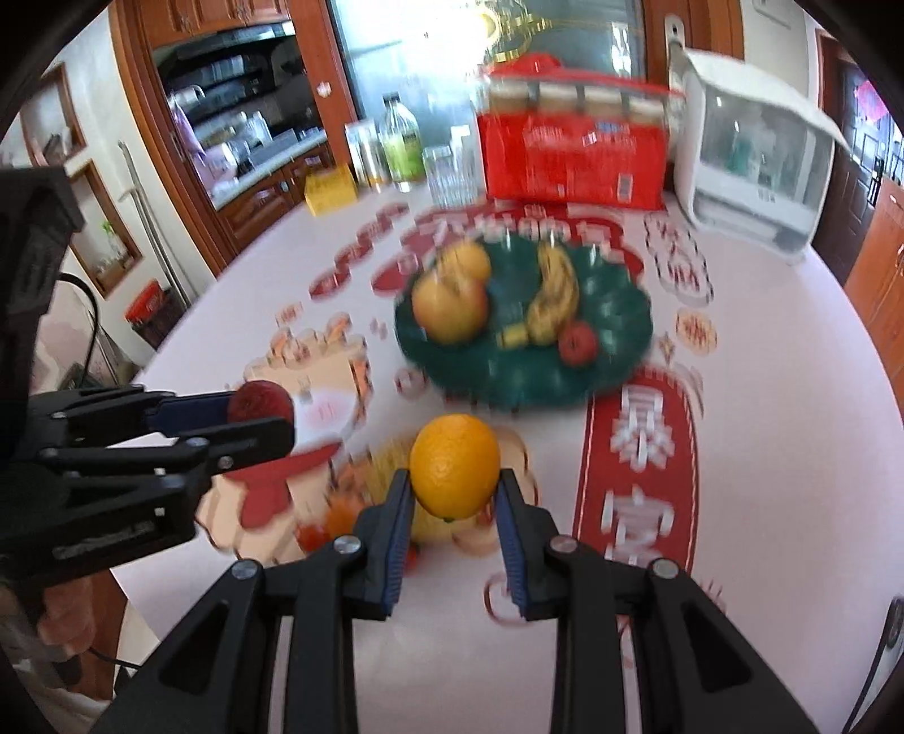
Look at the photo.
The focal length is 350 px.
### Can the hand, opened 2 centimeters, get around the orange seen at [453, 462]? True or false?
False

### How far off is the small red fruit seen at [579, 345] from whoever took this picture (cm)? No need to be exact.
26

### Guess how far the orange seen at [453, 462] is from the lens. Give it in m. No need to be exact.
0.11

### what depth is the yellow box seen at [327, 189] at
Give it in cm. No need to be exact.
56

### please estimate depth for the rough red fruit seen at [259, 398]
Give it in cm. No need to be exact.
14

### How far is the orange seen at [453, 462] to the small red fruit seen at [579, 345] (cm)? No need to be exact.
19

